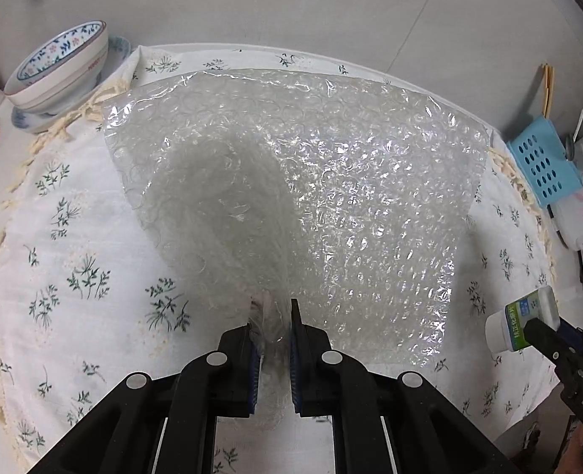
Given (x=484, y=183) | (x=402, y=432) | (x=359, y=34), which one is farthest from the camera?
(x=484, y=183)

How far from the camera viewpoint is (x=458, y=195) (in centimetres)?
14.4

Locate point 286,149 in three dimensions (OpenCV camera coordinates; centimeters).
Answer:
(-0.2, -4.6, 13.2)

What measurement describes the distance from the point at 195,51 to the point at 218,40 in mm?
38

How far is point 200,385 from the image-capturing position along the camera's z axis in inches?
2.40

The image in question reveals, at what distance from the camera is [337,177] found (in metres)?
0.131

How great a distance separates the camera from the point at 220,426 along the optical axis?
0.153m

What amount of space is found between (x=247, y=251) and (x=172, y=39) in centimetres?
36.2

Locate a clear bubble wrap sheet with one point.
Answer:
(317, 191)

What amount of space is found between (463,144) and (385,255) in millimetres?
96

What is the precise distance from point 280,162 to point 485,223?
31.1cm

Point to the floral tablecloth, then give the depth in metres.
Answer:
[77, 266], 0.165 metres

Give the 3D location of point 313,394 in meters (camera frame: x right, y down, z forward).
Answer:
(0.007, 0.045, 0.065)

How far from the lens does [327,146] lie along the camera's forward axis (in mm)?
131

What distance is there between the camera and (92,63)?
0.176m

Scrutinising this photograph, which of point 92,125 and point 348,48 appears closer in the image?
point 92,125

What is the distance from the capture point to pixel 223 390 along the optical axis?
6.5 centimetres

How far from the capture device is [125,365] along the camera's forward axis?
0.151 meters

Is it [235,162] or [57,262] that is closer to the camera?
[235,162]
